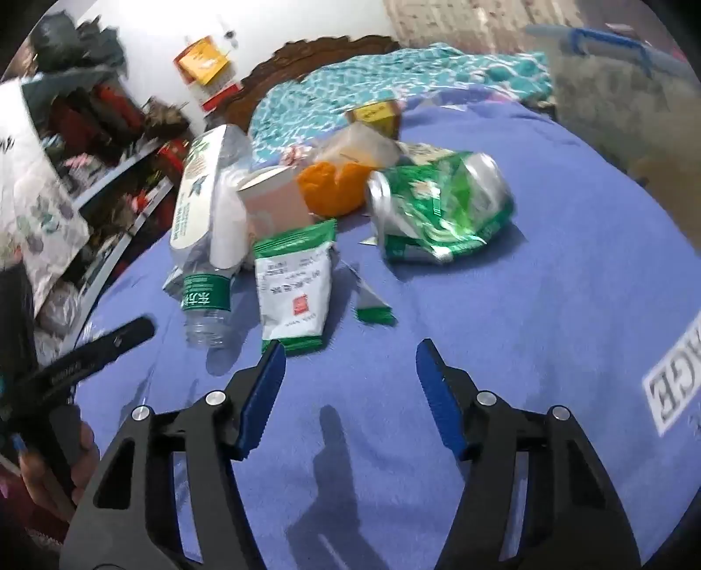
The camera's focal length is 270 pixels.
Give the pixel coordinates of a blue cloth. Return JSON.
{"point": [548, 285]}
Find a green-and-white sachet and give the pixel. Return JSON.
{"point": [294, 290]}
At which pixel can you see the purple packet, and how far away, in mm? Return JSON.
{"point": null, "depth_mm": null}
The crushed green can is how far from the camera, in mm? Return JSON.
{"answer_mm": 167}
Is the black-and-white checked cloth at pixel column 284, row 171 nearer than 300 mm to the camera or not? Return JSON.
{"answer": null}
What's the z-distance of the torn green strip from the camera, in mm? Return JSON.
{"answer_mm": 171}
